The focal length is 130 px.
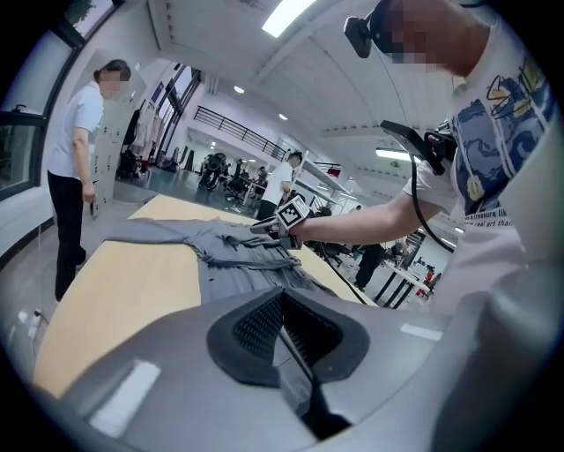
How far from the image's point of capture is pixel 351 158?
3.498m

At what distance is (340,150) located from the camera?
3.399 metres

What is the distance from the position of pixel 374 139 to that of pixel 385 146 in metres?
0.298

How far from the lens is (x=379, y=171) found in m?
3.305

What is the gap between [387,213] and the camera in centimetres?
31.8

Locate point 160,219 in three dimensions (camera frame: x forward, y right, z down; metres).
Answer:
(0.450, -0.503, -0.022)

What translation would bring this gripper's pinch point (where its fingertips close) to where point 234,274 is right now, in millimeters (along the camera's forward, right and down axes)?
(261, -144, 96)

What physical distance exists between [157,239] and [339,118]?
320.1 cm

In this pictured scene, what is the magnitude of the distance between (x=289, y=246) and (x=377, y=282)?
3939 millimetres

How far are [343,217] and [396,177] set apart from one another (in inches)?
164.59

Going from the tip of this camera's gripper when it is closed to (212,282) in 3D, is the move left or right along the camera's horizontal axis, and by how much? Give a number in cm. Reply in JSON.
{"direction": "left", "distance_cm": 18.2}

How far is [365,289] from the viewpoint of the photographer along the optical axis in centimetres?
238.7

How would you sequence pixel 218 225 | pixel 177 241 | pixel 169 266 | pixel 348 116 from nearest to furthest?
pixel 169 266 < pixel 177 241 < pixel 218 225 < pixel 348 116

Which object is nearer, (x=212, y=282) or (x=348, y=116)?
(x=212, y=282)

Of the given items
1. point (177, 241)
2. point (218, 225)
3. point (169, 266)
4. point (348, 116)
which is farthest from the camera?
point (348, 116)

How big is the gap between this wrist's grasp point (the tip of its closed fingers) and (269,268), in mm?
377

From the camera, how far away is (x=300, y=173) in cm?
253.6

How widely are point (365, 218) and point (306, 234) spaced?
0.177m

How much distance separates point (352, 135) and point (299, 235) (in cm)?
285.9

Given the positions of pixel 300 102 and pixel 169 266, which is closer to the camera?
pixel 169 266

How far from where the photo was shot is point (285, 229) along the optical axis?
0.403m

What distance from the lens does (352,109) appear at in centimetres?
167.8

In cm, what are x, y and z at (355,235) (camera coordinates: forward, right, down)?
(34.7, 21.2, 3.0)

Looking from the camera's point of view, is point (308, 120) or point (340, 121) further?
point (308, 120)

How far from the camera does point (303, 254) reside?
78.6 centimetres

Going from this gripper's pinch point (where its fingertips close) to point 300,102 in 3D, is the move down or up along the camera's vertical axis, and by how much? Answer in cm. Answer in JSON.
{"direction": "up", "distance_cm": 249.4}

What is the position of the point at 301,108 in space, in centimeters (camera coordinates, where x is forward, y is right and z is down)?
(227.3, 45.0, -246.2)
